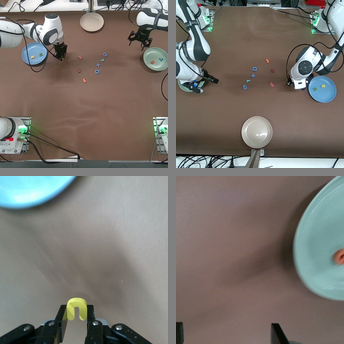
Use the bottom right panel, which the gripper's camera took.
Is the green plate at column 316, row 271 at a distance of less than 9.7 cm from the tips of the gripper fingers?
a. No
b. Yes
a

